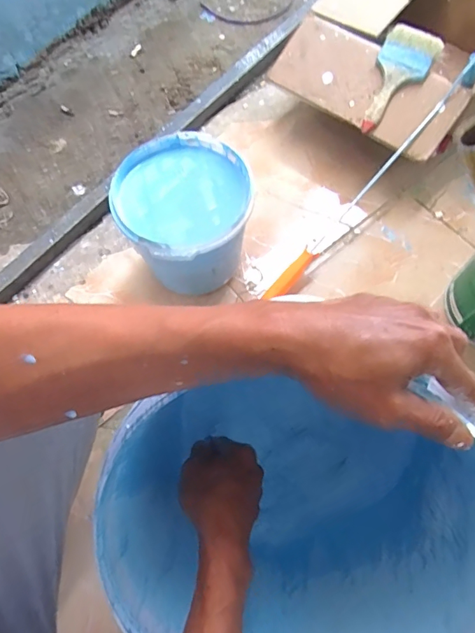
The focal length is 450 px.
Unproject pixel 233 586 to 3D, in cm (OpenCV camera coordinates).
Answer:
(-0.3, 20.2, 33.9)

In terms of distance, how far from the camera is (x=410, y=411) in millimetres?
262

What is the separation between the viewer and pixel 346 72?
844 mm

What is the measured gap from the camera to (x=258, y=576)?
19.37 inches

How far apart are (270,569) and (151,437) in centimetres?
20.2

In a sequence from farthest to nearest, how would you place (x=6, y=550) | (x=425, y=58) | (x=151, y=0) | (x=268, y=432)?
(x=151, y=0), (x=425, y=58), (x=268, y=432), (x=6, y=550)

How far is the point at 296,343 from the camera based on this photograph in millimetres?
252

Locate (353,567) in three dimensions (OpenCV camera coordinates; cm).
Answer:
(12.3, 26.6, 48.0)

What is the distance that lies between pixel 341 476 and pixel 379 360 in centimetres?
37.6

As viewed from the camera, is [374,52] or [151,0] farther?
[151,0]

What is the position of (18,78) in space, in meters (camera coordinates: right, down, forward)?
(-0.491, -0.534, 1.017)

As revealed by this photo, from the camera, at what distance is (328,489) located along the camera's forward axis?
57.7 centimetres

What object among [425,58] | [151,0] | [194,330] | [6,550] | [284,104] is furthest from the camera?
[151,0]

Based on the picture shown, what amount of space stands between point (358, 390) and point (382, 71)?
2.505 ft

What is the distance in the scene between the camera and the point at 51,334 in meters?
0.240

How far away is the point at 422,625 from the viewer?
1.262ft

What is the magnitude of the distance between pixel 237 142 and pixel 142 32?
42.4 centimetres

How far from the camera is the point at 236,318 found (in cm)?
25.7

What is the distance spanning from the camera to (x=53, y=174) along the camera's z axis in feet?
3.096

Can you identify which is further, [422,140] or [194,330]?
[422,140]

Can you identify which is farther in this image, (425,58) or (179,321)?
(425,58)

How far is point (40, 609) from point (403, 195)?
2.818ft

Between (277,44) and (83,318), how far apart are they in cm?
97.1
